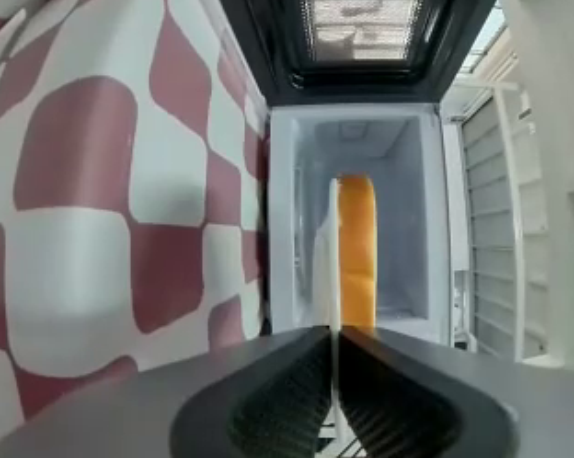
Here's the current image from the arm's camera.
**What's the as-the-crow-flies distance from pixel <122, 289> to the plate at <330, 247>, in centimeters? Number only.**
10.9

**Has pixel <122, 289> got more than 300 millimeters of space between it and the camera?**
no

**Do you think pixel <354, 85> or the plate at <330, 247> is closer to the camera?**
plate at <330, 247>

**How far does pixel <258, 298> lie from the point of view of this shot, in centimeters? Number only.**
37.3

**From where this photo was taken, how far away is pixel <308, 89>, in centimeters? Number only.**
31.4

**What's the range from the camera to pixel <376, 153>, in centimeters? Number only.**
55.2

